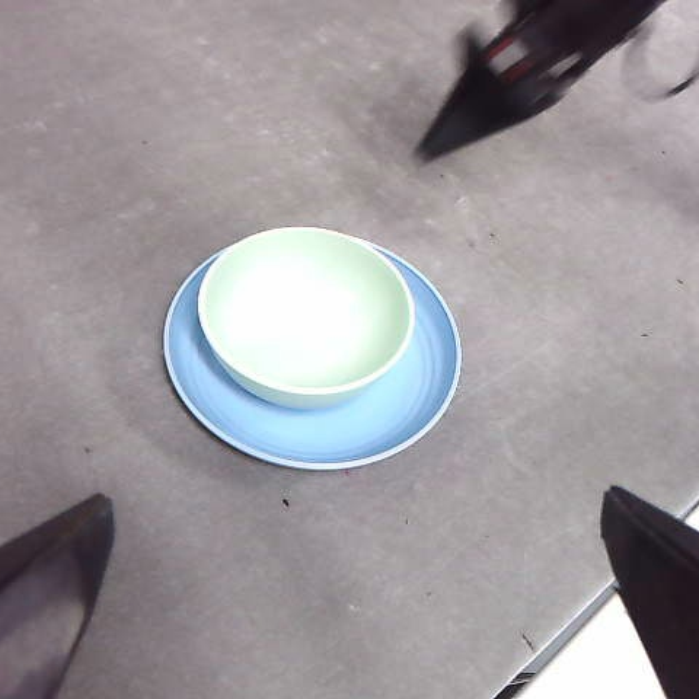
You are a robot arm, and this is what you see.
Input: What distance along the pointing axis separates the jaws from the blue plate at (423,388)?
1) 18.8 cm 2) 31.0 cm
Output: 2
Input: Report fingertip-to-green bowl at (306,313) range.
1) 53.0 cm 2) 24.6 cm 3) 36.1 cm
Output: 3
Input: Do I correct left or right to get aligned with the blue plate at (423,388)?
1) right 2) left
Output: 1
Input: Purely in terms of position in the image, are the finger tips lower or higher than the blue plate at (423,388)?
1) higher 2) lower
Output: 2
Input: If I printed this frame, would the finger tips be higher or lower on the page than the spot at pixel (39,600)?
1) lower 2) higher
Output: 2
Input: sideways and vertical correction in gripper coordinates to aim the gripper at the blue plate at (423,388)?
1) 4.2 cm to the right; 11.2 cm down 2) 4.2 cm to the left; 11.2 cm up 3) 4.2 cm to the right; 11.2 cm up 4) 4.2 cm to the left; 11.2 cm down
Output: 1
